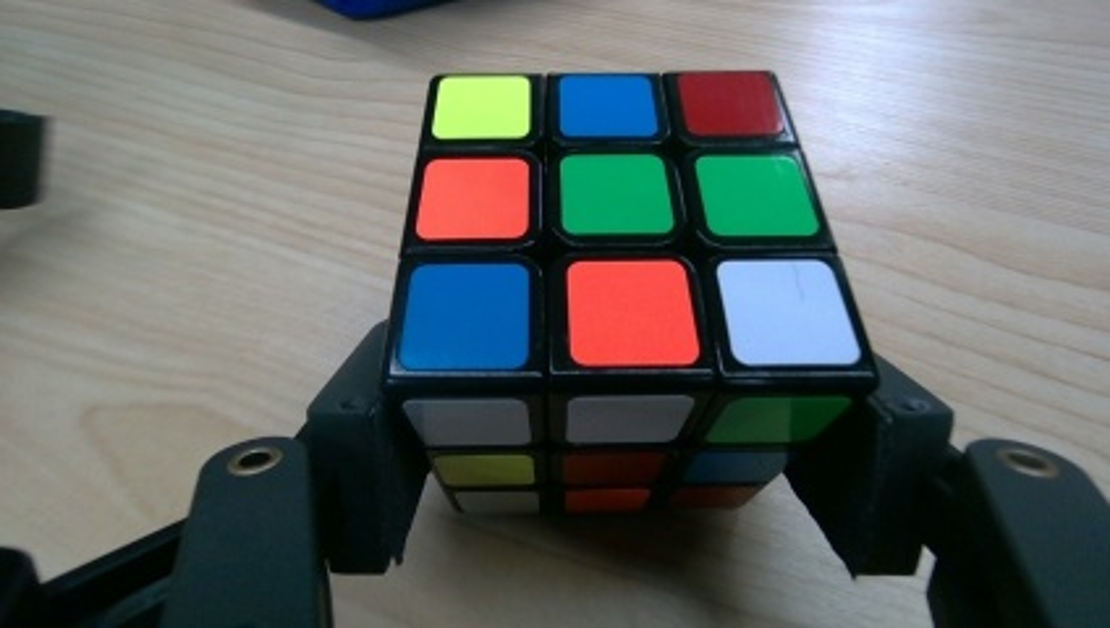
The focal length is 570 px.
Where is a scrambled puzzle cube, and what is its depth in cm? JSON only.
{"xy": [626, 351], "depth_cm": 6.3}
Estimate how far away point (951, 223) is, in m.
0.145
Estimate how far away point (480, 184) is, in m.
0.076
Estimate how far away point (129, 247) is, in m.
0.149
